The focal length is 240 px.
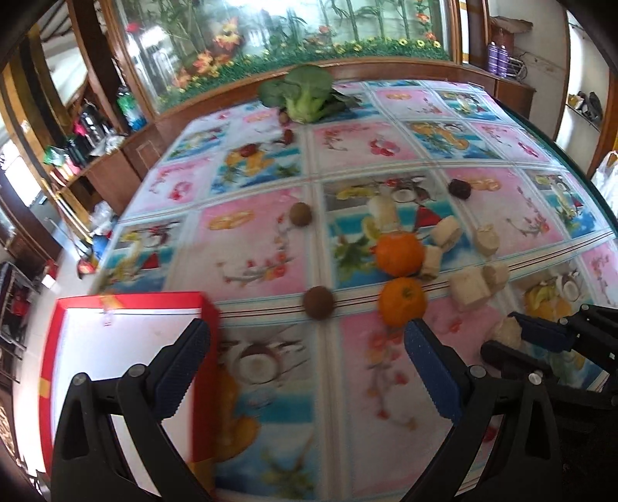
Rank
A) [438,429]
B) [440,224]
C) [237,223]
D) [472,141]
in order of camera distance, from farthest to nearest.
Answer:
[472,141]
[237,223]
[440,224]
[438,429]

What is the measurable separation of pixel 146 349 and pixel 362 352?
16.8cm

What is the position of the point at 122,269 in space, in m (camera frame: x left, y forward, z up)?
(0.221, 0.223, -0.018)

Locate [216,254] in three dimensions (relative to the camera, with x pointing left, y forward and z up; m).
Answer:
(0.085, 0.214, 0.000)

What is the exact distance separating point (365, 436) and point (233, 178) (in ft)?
0.99

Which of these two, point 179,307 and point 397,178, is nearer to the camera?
point 179,307

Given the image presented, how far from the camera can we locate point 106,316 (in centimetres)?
17.6

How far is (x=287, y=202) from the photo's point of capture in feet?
0.78

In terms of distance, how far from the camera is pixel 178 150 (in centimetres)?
39.5

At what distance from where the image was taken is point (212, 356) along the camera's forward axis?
5.58 inches

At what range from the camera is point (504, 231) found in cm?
16.7

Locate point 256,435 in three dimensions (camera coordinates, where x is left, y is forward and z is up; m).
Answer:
(0.032, 0.115, -0.113)

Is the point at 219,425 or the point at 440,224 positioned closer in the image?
the point at 219,425

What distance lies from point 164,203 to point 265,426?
304mm

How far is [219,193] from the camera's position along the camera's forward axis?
27.3cm

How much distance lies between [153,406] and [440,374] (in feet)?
0.32

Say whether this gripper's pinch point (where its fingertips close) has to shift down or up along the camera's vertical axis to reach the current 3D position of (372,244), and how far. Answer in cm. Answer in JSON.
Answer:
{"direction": "up", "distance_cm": 4.3}

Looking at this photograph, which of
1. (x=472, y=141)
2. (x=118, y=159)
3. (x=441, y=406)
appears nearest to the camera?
(x=441, y=406)

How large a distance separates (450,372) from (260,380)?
0.386 ft

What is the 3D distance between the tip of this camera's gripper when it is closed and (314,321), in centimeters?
3.1

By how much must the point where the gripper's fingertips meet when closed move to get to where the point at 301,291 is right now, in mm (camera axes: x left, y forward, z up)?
(3, 44, 7)

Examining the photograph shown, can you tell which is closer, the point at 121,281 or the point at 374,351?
the point at 374,351

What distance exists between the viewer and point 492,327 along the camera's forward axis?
0.399 feet

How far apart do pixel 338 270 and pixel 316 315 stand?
0.04 meters

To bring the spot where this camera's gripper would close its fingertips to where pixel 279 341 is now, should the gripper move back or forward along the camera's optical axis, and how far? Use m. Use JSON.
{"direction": "forward", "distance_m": 0.024}

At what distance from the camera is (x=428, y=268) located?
147 millimetres

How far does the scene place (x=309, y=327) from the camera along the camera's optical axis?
0.16 m
